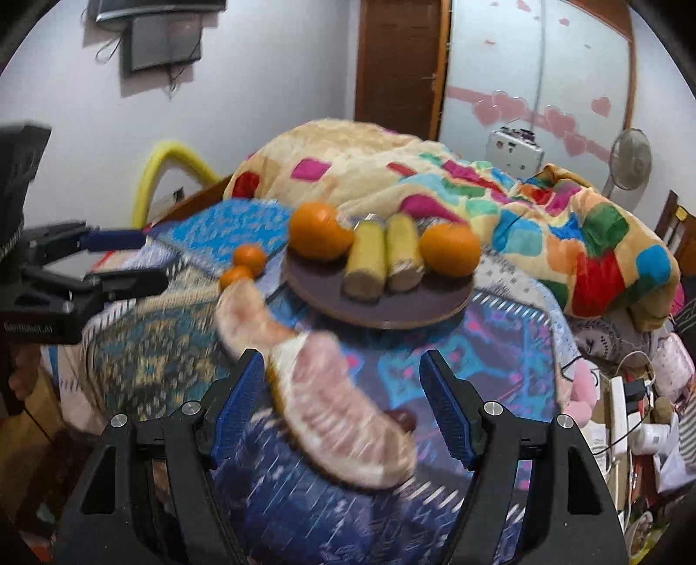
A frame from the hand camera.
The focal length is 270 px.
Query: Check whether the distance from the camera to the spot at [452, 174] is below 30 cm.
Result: no
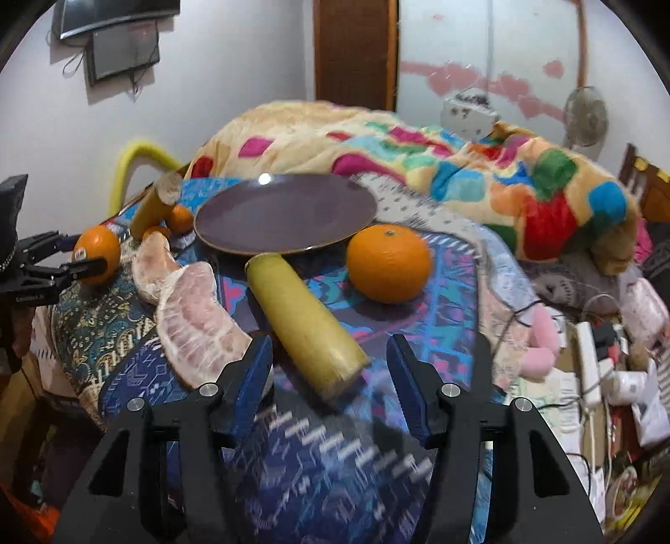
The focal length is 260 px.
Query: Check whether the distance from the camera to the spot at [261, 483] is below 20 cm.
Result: yes
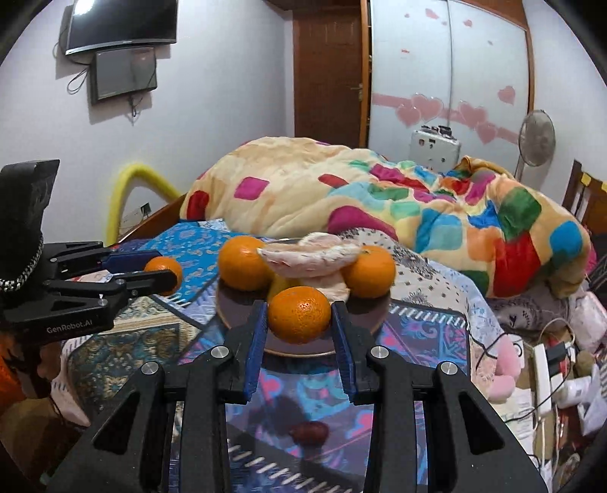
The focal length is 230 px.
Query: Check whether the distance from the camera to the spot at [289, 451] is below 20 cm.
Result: yes
